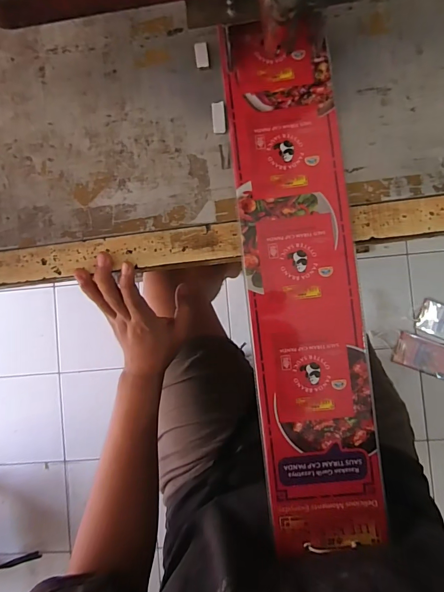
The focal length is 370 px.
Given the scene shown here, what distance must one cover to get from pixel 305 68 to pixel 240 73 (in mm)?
64

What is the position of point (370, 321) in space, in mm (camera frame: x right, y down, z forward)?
(485, 84, 1215)

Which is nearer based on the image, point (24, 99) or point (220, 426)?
point (24, 99)

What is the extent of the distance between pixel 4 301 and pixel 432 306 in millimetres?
1465

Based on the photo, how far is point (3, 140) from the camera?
0.390m

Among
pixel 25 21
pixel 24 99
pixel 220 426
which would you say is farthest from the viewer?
pixel 220 426

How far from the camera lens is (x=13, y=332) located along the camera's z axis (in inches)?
52.48

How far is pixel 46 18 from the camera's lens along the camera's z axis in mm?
327

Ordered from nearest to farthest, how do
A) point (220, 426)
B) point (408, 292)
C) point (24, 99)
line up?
point (24, 99), point (220, 426), point (408, 292)

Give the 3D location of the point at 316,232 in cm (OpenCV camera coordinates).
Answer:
(9.1, -6.1, 35.6)

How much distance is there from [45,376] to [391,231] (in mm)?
1304

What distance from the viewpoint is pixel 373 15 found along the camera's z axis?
0.362m

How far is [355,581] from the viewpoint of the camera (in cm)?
27.7

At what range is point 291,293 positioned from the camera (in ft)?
1.175

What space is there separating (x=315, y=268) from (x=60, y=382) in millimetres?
1220

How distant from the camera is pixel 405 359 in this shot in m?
1.226

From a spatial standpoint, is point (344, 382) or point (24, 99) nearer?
point (344, 382)

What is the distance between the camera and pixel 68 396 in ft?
4.389

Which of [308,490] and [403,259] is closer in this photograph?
[308,490]

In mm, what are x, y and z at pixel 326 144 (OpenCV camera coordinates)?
(101, -147, 359)

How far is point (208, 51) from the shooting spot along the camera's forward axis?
371 mm

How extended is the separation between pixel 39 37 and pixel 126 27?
9.3 cm

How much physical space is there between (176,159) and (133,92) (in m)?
0.085
